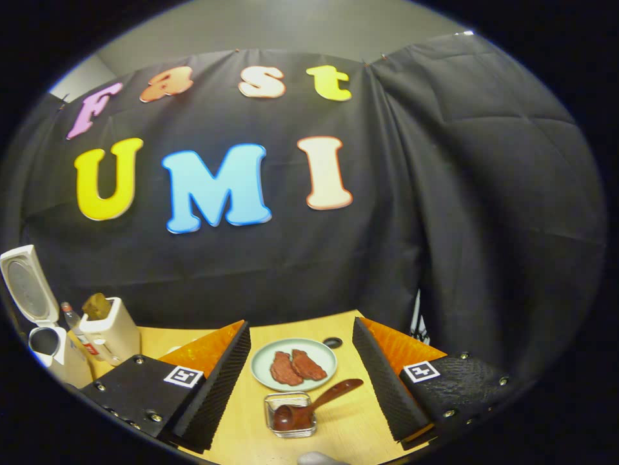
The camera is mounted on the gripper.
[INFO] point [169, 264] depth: 55 cm
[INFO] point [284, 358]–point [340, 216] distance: 54 cm
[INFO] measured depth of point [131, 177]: 47 cm
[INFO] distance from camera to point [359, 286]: 74 cm
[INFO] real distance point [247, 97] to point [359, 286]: 92 cm
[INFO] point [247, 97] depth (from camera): 61 cm
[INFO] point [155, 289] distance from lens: 53 cm
